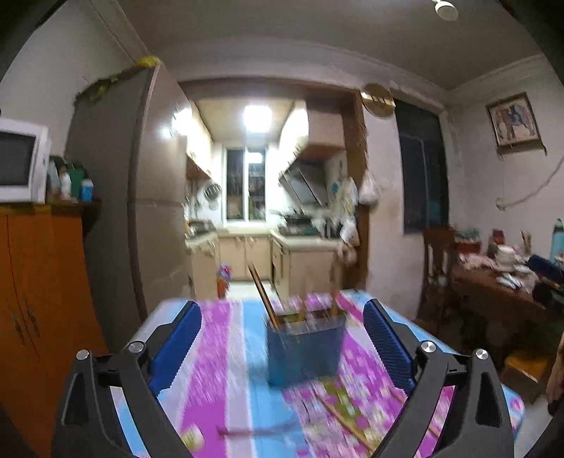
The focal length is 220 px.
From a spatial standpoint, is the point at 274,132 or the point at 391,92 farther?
the point at 274,132

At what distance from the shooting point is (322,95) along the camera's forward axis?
1525 millimetres

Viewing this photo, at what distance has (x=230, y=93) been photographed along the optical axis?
147.5 cm

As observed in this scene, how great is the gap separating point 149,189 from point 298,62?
1.54 m

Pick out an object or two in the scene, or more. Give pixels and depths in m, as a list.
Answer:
- perforated metal utensil holder (305,347): 0.320 m

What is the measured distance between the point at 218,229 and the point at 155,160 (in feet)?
8.76

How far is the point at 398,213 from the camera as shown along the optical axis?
1.61 m

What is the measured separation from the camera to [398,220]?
5.296ft

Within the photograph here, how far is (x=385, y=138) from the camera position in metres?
1.52

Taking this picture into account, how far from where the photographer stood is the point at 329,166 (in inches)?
88.98

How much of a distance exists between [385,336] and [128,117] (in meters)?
1.10

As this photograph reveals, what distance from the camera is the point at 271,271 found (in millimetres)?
3056

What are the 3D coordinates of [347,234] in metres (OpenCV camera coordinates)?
(0.522, -0.040, 1.649)

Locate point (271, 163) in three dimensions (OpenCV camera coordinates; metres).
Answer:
(-0.174, -1.340, 3.650)

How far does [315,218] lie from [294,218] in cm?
26.8

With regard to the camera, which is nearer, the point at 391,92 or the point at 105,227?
the point at 105,227

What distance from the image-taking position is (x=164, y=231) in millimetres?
977

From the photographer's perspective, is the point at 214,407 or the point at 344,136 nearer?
the point at 214,407
